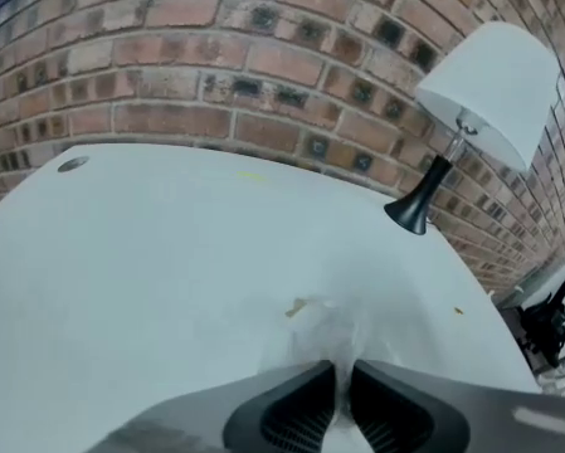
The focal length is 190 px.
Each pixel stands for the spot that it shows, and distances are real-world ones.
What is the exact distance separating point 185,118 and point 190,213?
0.23 metres

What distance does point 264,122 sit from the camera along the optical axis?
1.108 ft

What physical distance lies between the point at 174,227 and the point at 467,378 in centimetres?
31.5

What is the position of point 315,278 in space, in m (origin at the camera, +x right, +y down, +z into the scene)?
(0.028, 0.046, 0.161)

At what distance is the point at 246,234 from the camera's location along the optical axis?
190 mm

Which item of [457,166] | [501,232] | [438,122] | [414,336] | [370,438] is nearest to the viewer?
[370,438]

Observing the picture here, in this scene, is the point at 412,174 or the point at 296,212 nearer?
the point at 296,212

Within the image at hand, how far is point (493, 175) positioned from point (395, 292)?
57.0 centimetres

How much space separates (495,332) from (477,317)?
0.04 meters

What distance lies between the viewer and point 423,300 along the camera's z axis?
16.0 centimetres

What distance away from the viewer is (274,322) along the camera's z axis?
0.12 metres

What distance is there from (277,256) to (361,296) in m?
0.09

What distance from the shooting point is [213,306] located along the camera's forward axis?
124 millimetres

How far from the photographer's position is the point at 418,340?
0.12 m

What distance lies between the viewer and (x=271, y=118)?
0.33 metres

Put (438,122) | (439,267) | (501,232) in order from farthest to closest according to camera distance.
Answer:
1. (501,232)
2. (438,122)
3. (439,267)

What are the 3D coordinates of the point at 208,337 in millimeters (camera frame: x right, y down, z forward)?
(-49, 66, 106)

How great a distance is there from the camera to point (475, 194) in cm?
38.8

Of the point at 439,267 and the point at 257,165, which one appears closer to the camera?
the point at 439,267

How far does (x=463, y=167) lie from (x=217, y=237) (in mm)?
566

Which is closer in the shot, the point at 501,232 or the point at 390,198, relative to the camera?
the point at 390,198

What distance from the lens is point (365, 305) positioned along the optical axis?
145mm

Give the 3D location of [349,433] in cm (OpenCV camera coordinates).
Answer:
(3.4, 13.3, 7.3)
